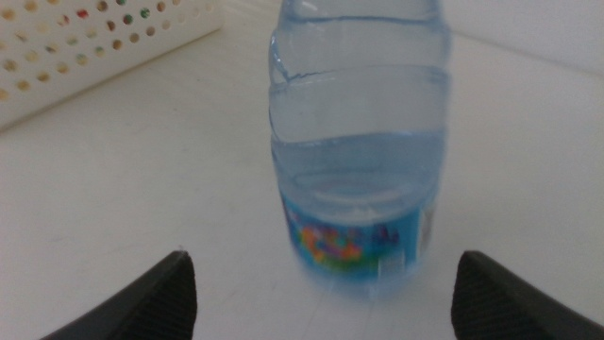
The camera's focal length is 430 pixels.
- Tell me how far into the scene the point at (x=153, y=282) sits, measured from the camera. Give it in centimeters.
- 9.5 cm
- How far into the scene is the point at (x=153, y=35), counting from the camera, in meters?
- 0.385 m
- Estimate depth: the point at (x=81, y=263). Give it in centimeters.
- 23.3 cm
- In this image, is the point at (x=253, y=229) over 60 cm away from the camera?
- No
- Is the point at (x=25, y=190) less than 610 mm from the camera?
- Yes
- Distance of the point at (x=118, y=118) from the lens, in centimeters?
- 33.0 cm
